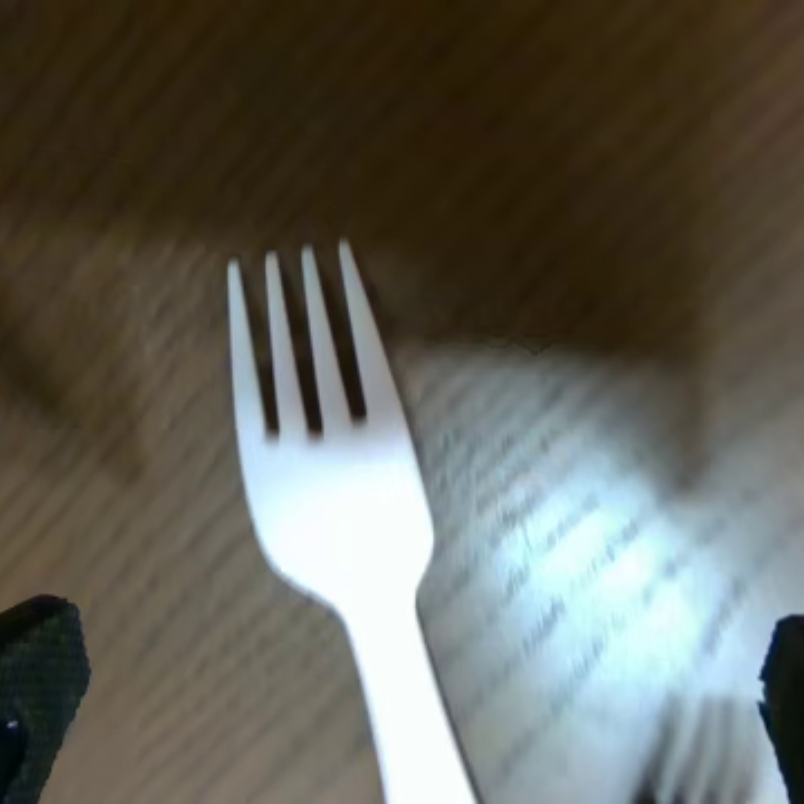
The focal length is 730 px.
To get my fingers lined up with the white fork, which way and how far do I move sideways?
For the white fork: 1.2 cm left.
Give the depth of the white fork relative to the camera.
11.4 cm, roughly.
